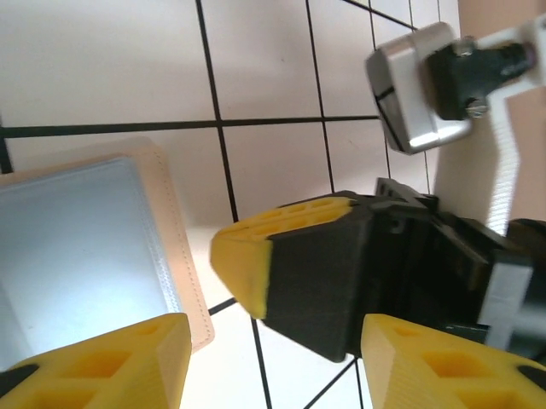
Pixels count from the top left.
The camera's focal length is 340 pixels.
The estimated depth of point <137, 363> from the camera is 6.5 centimetres.
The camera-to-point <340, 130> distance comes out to 27.4 centimetres.
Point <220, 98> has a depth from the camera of 18.9 centimetres.
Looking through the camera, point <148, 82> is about 15.9 centimetres away.
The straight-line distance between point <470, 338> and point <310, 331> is 5.3 centimetres.
